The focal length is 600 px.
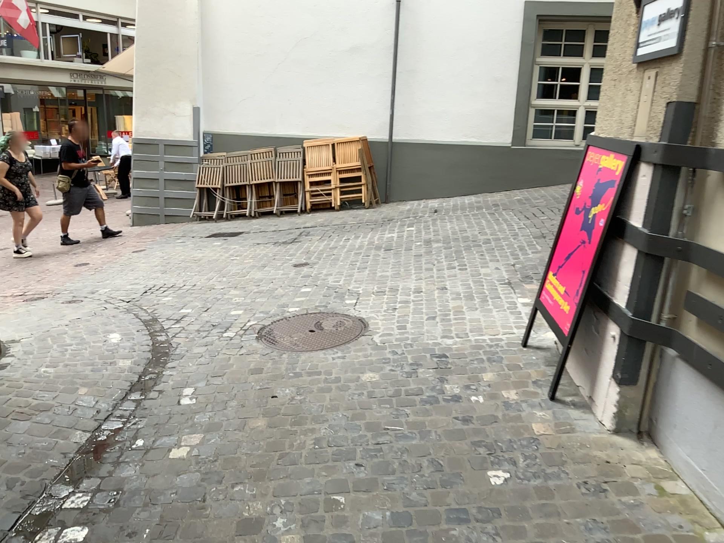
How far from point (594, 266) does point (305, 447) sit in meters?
1.67

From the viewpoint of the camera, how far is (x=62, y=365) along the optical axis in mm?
3521

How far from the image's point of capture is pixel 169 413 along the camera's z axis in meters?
3.05

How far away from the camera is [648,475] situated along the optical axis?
7.72 ft

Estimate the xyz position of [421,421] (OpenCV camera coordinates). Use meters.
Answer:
(0.31, 0.70, 2.82)

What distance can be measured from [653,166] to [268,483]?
6.65ft

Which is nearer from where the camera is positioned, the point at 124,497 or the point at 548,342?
the point at 124,497

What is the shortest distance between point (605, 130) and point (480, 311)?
157 centimetres

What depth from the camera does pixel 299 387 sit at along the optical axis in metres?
3.26

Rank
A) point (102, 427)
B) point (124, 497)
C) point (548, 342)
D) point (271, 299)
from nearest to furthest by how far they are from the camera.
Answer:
point (124, 497) → point (102, 427) → point (548, 342) → point (271, 299)

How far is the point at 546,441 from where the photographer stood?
2.61 meters

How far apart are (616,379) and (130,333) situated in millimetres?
3090

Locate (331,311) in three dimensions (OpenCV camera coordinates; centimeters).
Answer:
(-19, 29, 450)

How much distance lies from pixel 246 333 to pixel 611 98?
2.66 meters

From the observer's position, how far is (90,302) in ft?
15.8

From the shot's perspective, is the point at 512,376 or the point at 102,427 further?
the point at 512,376

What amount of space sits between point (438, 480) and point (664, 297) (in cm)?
118

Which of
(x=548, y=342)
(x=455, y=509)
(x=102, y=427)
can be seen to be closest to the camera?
(x=455, y=509)

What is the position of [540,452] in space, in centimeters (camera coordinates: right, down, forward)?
(77, 76, 253)

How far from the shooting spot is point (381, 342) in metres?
3.82

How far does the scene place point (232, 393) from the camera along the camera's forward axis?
324 centimetres

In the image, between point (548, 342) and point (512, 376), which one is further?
point (548, 342)

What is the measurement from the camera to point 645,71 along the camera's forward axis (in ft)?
8.85
